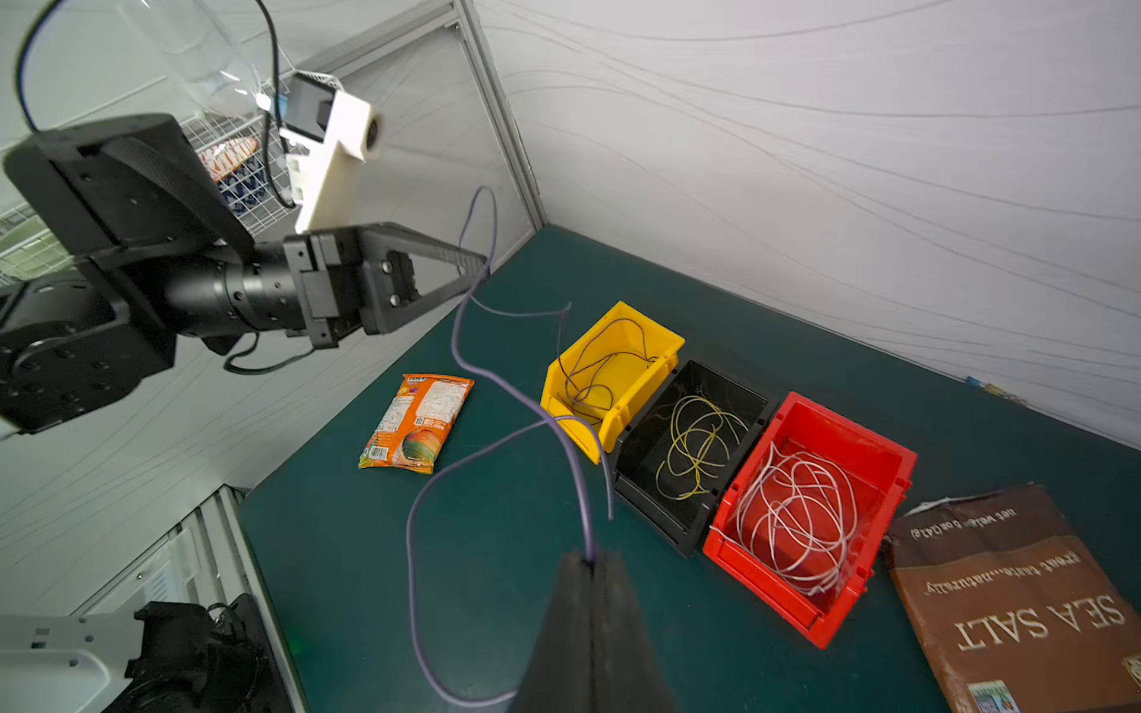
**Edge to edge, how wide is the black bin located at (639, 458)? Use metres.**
0.121 m

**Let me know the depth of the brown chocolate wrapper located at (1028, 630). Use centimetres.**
32.8 cm

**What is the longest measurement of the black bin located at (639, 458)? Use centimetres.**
18.6 cm

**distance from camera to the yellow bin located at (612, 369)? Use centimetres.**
60.4 cm

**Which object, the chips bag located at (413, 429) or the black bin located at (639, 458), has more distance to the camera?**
the chips bag

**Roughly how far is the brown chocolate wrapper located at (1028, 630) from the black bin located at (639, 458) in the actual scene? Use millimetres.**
356 mm

